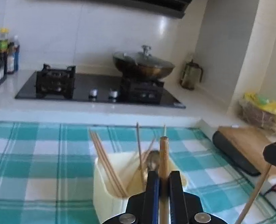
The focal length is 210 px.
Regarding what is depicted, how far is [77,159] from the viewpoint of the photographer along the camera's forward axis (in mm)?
573

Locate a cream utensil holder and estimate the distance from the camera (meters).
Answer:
(110, 197), 0.314 meters

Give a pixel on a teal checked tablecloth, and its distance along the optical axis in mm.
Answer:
(22, 170), 473 mm

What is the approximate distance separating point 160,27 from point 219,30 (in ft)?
1.216

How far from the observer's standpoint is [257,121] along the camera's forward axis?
2.881 ft

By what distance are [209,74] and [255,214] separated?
913mm

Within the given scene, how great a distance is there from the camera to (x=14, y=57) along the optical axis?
3.225 feet

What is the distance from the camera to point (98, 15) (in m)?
1.118

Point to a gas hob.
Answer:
(99, 89)

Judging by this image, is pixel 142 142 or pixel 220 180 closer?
pixel 220 180

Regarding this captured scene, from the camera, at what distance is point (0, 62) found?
827 mm

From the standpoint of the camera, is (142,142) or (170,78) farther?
(170,78)

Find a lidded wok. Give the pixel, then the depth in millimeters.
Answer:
[145,64], 901 millimeters

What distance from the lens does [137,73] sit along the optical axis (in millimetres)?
937

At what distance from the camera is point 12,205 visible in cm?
36.6

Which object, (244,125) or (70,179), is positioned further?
(244,125)

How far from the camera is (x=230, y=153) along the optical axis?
0.668 meters

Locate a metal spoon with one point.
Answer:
(153, 161)

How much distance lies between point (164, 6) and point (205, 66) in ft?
1.472

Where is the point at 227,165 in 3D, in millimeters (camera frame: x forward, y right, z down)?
(656, 308, 183)

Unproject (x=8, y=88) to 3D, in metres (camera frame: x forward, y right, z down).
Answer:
(0.801, -0.583, -0.111)

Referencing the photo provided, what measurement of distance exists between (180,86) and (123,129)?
68.7cm
